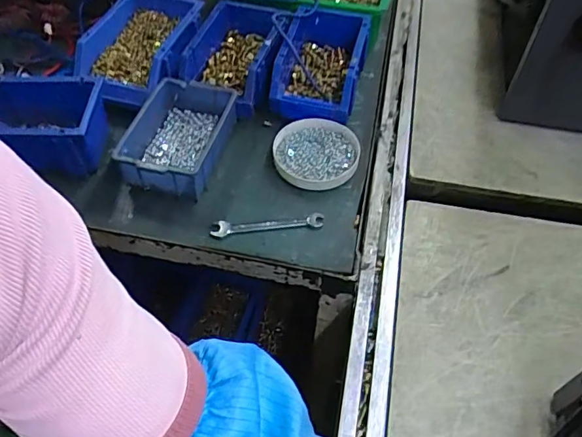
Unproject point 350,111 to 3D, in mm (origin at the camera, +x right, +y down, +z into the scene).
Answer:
(75, -136, 636)

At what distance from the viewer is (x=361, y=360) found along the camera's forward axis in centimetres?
47.9

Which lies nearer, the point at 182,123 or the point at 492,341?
the point at 492,341

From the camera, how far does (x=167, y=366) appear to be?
0.256 metres

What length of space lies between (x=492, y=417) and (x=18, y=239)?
0.422m

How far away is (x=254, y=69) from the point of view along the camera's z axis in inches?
24.12

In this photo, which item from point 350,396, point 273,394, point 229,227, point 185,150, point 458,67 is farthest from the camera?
point 458,67

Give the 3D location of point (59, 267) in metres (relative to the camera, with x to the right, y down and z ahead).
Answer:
(-0.092, 0.019, 0.197)

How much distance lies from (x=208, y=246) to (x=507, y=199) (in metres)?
0.358

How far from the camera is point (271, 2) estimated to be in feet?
2.173

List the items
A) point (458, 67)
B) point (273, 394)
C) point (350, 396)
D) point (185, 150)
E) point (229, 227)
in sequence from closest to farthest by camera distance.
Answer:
point (273, 394) → point (350, 396) → point (229, 227) → point (185, 150) → point (458, 67)

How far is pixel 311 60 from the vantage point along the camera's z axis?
0.702m

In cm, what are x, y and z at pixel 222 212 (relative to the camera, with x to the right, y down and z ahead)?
(-7.7, -0.6, 56.2)

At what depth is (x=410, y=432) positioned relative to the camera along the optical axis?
1.441 feet

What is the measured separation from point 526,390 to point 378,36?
574 mm

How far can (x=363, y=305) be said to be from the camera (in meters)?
0.517

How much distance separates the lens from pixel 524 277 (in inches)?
21.16

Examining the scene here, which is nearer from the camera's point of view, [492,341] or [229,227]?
[492,341]

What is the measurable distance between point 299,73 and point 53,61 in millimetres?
353

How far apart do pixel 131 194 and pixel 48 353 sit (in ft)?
1.295

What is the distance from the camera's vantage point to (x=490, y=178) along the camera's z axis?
24.77 inches

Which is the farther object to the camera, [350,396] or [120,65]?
[120,65]

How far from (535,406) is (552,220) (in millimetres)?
229
